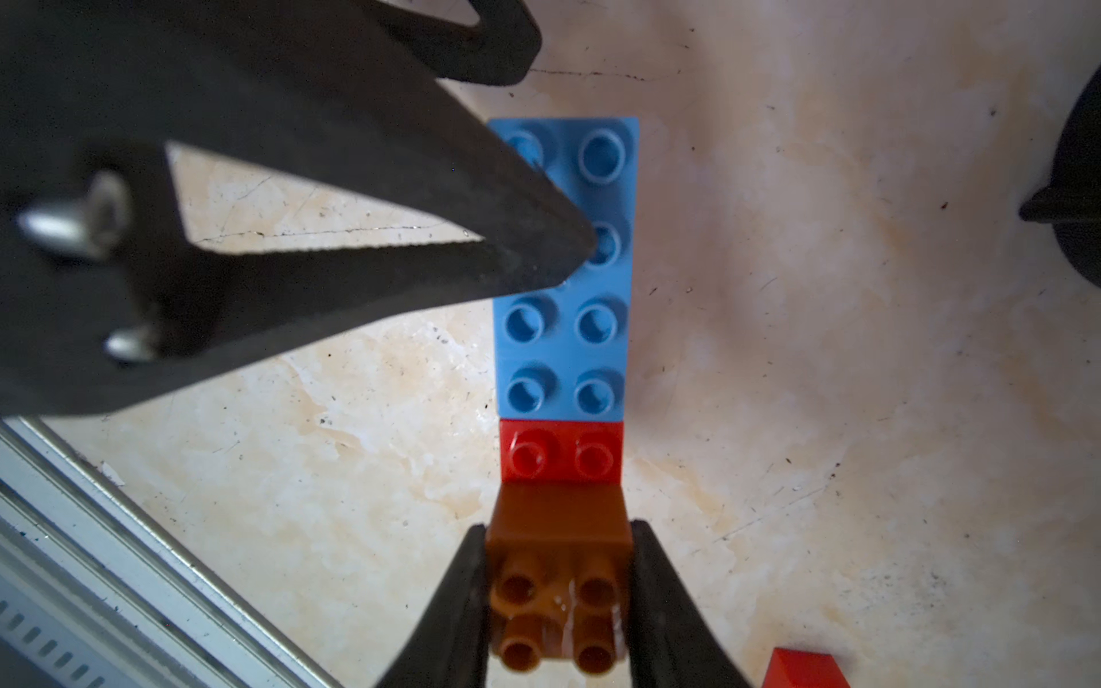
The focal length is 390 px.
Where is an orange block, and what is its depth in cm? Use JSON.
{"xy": [559, 546], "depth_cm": 8.3}
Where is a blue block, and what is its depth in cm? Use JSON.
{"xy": [559, 331], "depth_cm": 9.0}
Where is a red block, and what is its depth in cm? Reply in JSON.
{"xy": [548, 450], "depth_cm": 9.7}
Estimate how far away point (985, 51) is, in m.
0.139
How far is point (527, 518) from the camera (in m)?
0.088
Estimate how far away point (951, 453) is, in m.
0.176
